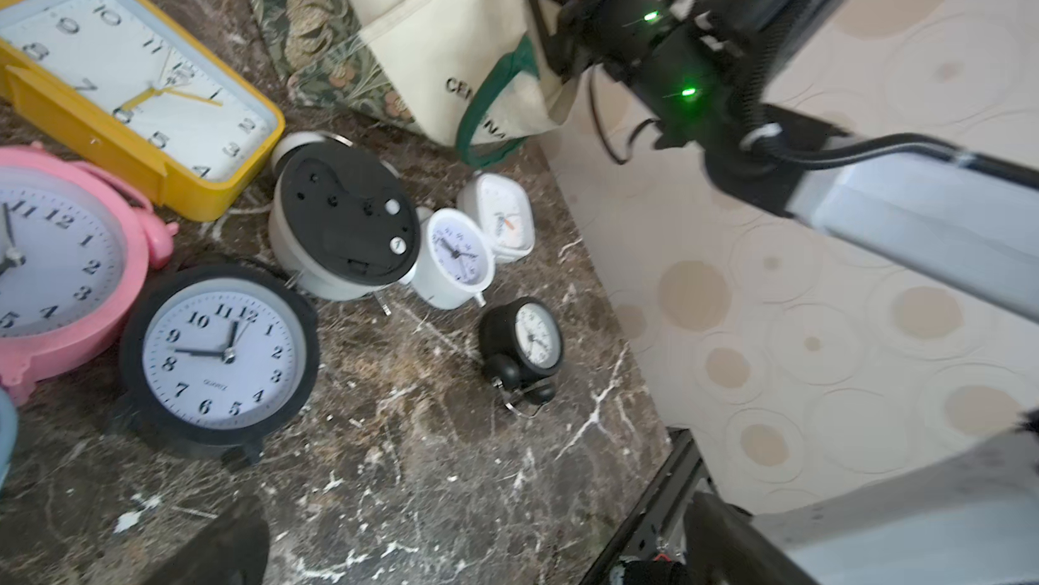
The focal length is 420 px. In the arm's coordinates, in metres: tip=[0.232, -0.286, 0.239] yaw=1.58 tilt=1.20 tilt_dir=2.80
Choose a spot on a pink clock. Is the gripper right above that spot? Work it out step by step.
Pink clock: pixel (0, 259)
Going straight down, the gripper lands at: (208, 562)
Offset right in the picture ≈ -0.136 m
Offset up in the picture ≈ 0.113 m
Picture right, in the arm's axes = (cos(yaw), sin(yaw)) = (cos(1.58), sin(1.58)) = (-0.009, 1.000)
Picture up, in the arm's axes = (-sin(yaw), cos(yaw)) = (-1.000, -0.009)
Move = offset right * picture right + offset up * picture up = -0.136 * (-0.009, 1.000) + 0.113 * (-1.000, -0.009) = (-0.112, -0.137) m
New position = tip + move = (0.232, -0.286) + (-0.112, -0.137) = (0.120, -0.423) m
Length of the move = sqrt((-0.112)^2 + (-0.137)^2) = 0.177 m
Lined up (within 0.02 m)? 0.177 >= 0.02, so no
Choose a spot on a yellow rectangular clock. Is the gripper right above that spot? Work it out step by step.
Yellow rectangular clock: pixel (130, 93)
Going straight down, the gripper lands at: (208, 562)
Offset right in the picture ≈ -0.131 m
Offset up in the picture ≈ 0.238 m
Picture right, in the arm's axes = (cos(yaw), sin(yaw)) = (cos(1.58), sin(1.58)) = (-0.009, 1.000)
Picture up, in the arm's axes = (-sin(yaw), cos(yaw)) = (-1.000, -0.009)
Move = offset right * picture right + offset up * picture up = -0.131 * (-0.009, 1.000) + 0.238 * (-1.000, -0.009) = (-0.237, -0.133) m
New position = tip + move = (0.232, -0.286) + (-0.237, -0.133) = (-0.005, -0.419) m
Length of the move = sqrt((-0.237)^2 + (-0.133)^2) = 0.272 m
Lined up (within 0.02 m)? 0.272 >= 0.02, so no
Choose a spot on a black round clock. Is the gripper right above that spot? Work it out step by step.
Black round clock: pixel (219, 353)
Going straight down, the gripper lands at: (208, 562)
Offset right in the picture ≈ -0.032 m (measured in the arm's xy plane; from this camera angle, the point appears right of the landing spot)
Offset up in the picture ≈ 0.097 m
Picture right, in the arm's axes = (cos(yaw), sin(yaw)) = (cos(1.58), sin(1.58)) = (-0.009, 1.000)
Picture up, in the arm's axes = (-sin(yaw), cos(yaw)) = (-1.000, -0.009)
Move = offset right * picture right + offset up * picture up = -0.032 * (-0.009, 1.000) + 0.097 * (-1.000, -0.009) = (-0.097, -0.033) m
New position = tip + move = (0.232, -0.286) + (-0.097, -0.033) = (0.135, -0.319) m
Length of the move = sqrt((-0.097)^2 + (-0.033)^2) = 0.102 m
Lined up (within 0.02 m)? 0.102 >= 0.02, so no
